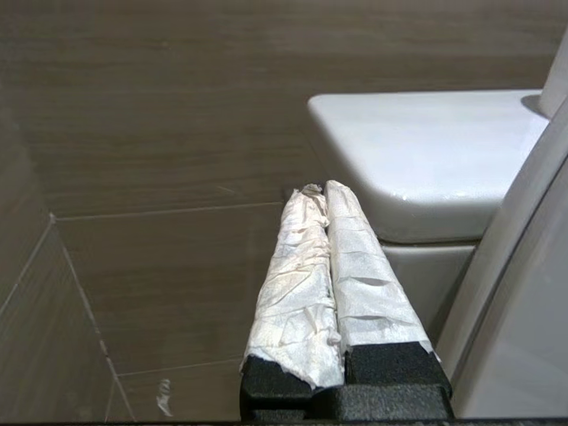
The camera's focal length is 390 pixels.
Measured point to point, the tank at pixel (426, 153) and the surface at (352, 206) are 13.0 cm apart.
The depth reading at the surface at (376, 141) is 24.5 cm.
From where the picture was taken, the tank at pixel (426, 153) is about 23.0 cm away.
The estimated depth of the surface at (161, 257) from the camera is 50.2 cm.
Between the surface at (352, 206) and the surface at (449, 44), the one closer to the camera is the surface at (352, 206).
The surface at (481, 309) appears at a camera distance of 18.7 cm.
